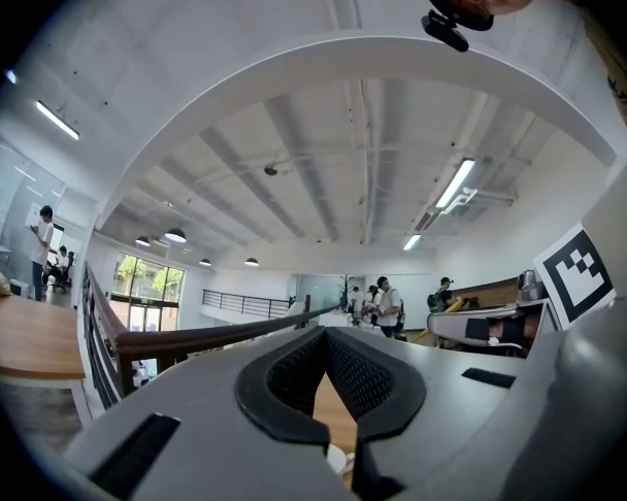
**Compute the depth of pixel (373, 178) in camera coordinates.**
261.6 cm

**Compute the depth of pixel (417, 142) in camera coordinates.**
185.4 cm

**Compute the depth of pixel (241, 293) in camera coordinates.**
601.7 cm

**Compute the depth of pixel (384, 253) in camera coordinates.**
537.6 cm

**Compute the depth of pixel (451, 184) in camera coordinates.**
175.0 cm

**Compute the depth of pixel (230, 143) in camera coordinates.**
238.8 cm

